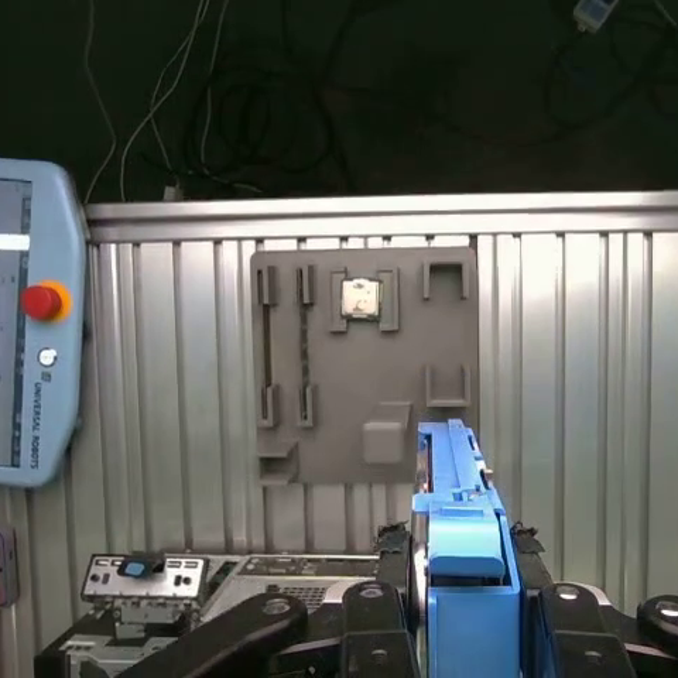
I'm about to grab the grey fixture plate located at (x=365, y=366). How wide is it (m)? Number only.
0.206

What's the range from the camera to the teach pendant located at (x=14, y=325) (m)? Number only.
0.498

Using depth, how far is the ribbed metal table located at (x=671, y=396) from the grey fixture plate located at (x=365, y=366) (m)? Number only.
0.284

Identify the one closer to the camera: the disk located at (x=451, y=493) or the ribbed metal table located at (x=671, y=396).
disk

